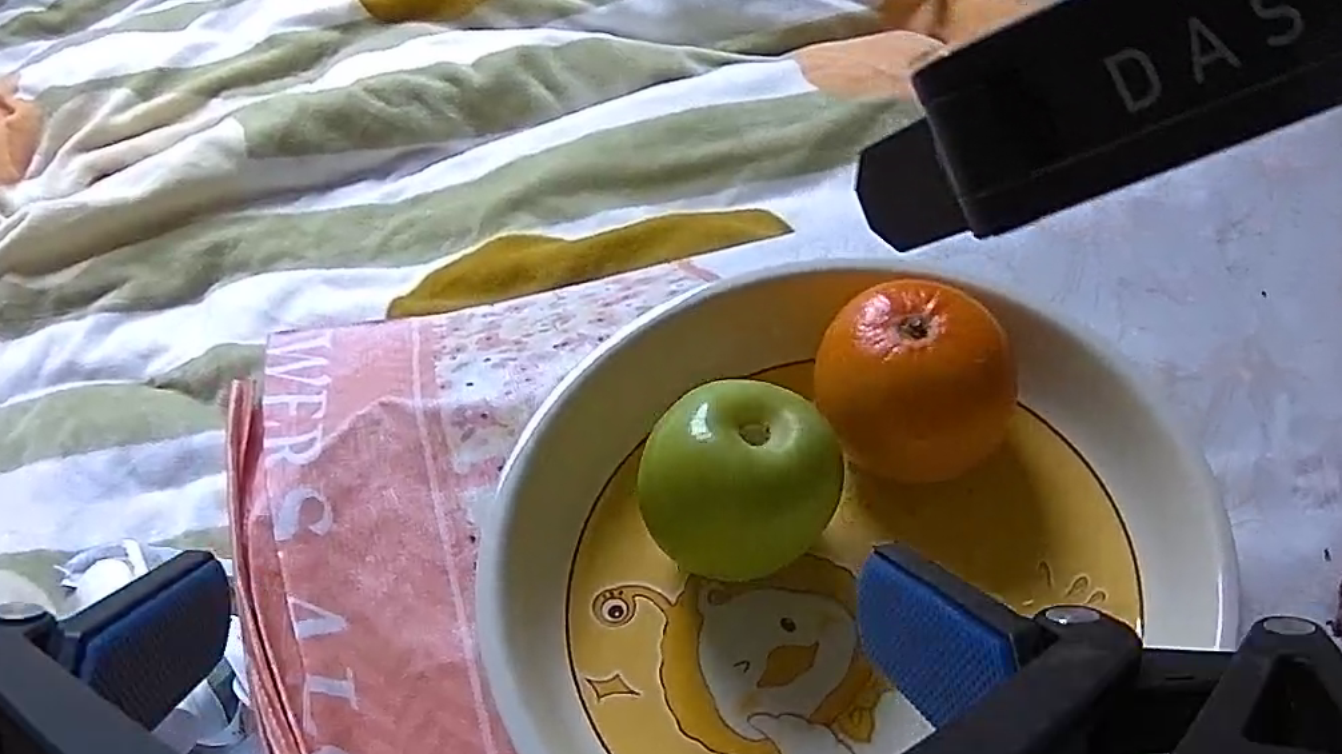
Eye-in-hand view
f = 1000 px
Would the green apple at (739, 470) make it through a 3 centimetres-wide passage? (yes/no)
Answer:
no
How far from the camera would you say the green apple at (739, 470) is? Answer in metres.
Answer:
The green apple at (739, 470) sits about 0.236 metres away.
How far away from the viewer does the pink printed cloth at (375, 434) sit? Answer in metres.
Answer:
It's 0.328 metres away.
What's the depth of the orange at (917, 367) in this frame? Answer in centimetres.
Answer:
That's 25.1 centimetres.
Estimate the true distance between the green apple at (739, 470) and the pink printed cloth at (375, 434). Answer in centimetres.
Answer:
About 13.8 centimetres apart.
